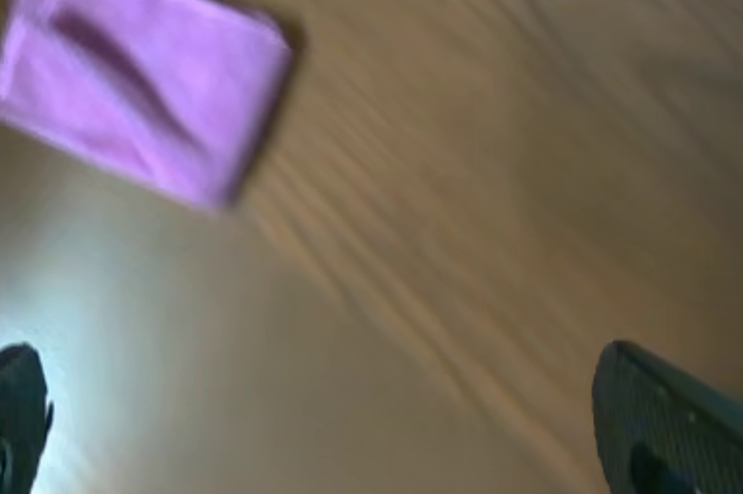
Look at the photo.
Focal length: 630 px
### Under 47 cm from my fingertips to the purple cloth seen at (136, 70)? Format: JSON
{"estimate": true}

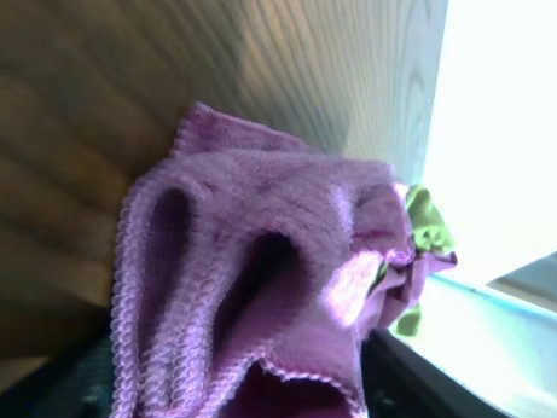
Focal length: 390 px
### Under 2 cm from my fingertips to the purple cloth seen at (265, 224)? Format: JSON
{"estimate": false}

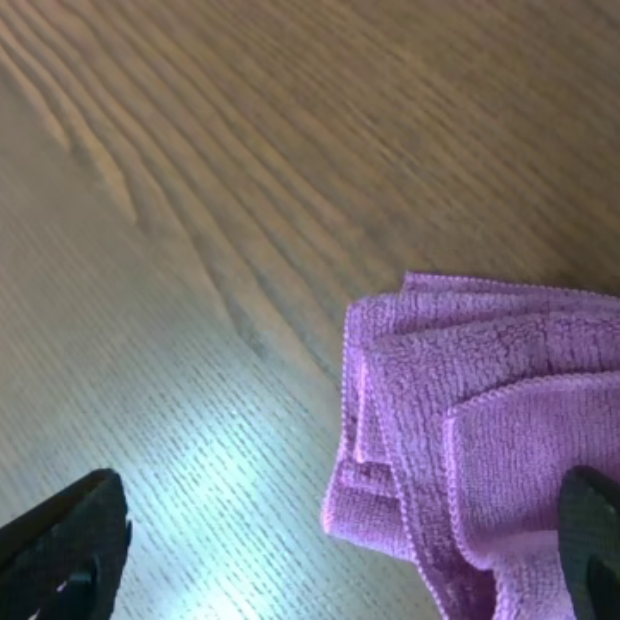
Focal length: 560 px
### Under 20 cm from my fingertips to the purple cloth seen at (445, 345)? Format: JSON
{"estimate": true}

